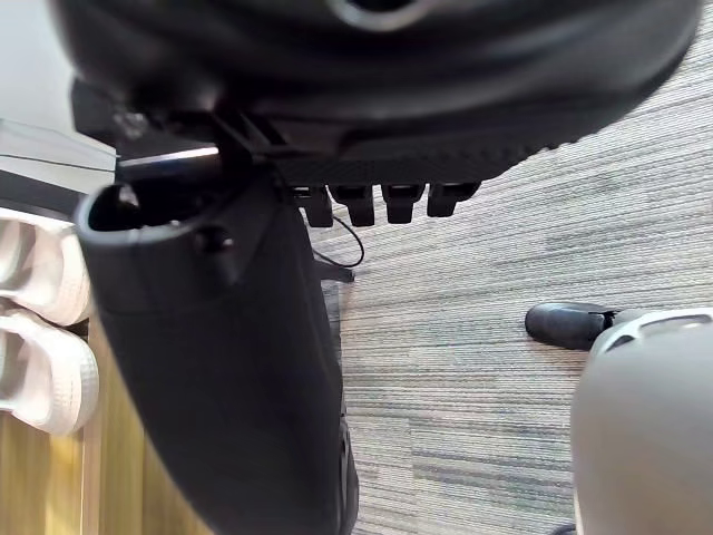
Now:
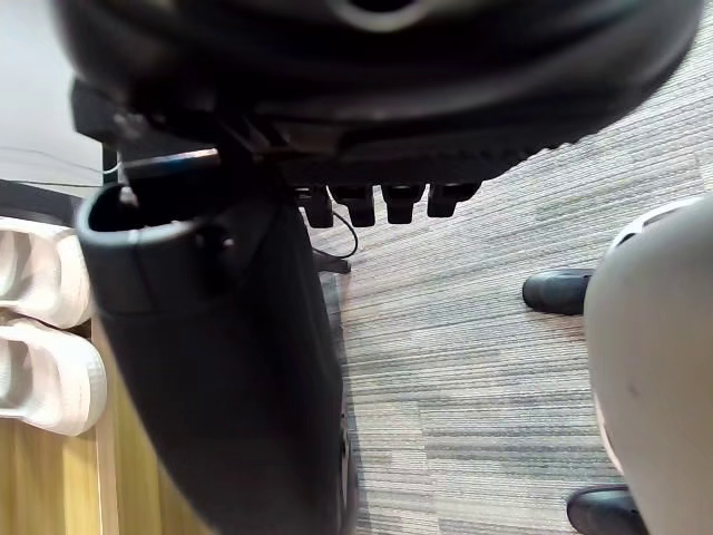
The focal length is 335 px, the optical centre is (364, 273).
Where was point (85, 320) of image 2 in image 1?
[83, 319]
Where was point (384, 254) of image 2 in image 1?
[389, 267]
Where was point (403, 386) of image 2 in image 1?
[397, 402]
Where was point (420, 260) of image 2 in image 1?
[425, 277]
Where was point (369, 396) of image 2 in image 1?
[361, 408]
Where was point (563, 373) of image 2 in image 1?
[558, 407]
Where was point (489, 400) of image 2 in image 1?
[482, 426]
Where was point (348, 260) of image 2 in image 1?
[352, 269]
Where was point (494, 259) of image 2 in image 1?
[499, 284]
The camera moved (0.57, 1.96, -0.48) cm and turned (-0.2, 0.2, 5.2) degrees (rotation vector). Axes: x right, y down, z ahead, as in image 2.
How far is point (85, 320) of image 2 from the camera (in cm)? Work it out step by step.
Match in image 1: (83, 319)
Lens distortion: small
With the camera's turn undone = (83, 319) rotated by (0.2, -0.2, -5.2) degrees = (86, 343)
Shift in y = 343 - 320 = 23 px
Pixels from centre = 343 - 273 = 70 px
Depth = (focal length * move down - pixels from centre * move ahead) / shift = (335 * 1.96 - 70 * (-0.48)) / 23 = (656.6 - (-33.6)) / 23 = 690.2 / 23 = 30.0 cm
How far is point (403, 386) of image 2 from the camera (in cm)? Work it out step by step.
Match in image 1: (397, 402)
Lens distortion: small
With the camera's turn undone = (397, 402) rotated by (0.2, -0.2, -5.2) degrees = (407, 397)
Shift in y = 397 - 386 = 11 px
Pixels from centre = 397 - 273 = 124 px
Depth = (focal length * move down - pixels from centre * move ahead) / shift = (335 * 1.96 - 124 * (-0.48)) / 11 = (656.6 - (-59.52)) / 11 = 716.12 / 11 = 65.1 cm
